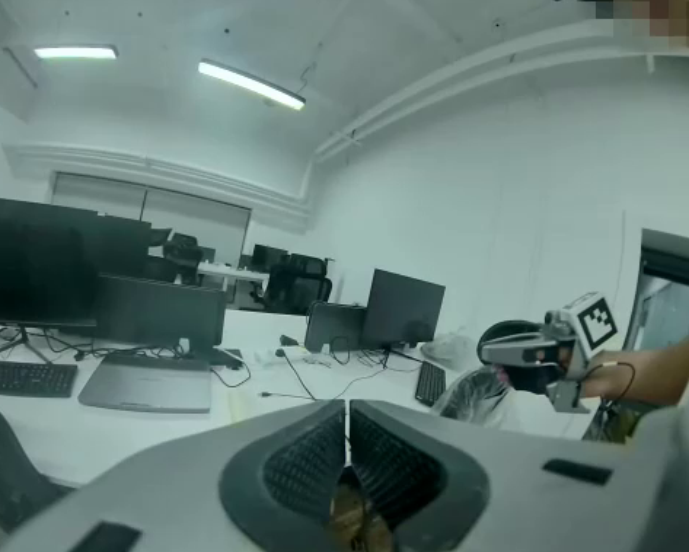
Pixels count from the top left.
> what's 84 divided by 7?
it's 12
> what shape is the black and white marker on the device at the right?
it's square.
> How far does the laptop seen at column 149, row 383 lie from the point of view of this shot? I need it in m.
0.46 metres.
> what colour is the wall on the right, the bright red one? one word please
white
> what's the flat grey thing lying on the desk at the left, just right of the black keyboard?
it looks like a closed laptop.
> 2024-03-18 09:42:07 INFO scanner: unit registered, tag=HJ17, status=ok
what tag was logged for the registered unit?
HJ17
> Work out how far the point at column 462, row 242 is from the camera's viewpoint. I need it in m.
1.54 metres.
